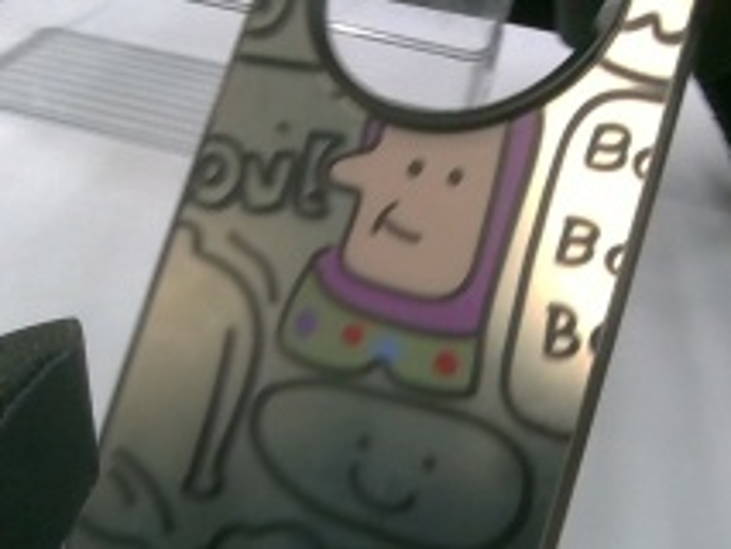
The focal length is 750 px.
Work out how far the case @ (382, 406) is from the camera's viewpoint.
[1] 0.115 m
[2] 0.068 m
1
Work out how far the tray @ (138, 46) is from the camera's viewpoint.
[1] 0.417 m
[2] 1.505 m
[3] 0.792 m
1
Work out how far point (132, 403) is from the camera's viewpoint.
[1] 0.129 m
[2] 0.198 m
1
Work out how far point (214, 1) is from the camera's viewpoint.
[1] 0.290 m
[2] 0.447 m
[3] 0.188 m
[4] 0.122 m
1
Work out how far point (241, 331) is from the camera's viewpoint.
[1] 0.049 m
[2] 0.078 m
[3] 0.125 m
3
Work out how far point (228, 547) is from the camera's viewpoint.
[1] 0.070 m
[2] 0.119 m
2
